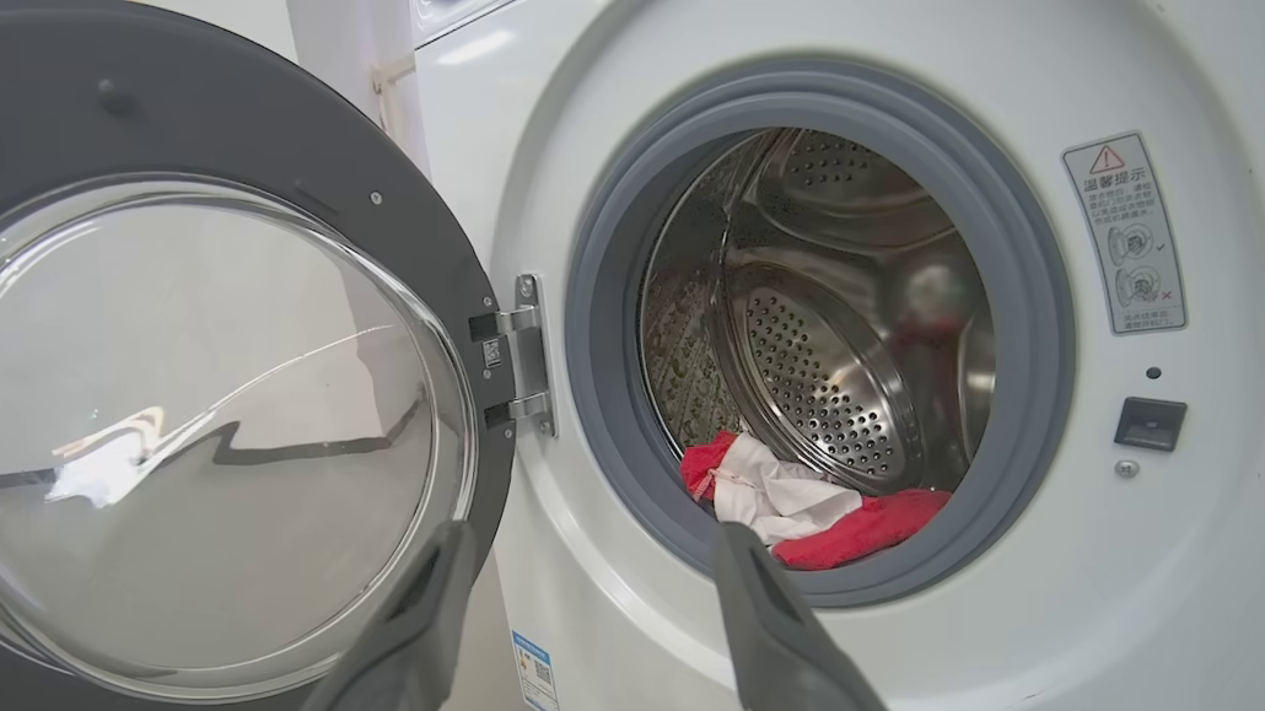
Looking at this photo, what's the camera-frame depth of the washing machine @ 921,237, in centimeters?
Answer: 57.1
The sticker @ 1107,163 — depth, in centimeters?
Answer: 22.8
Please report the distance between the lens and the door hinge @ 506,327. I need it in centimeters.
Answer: 48.2
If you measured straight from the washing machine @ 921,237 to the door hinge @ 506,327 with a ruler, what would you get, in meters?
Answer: 0.411
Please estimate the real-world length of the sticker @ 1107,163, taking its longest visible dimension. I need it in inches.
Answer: 3.1
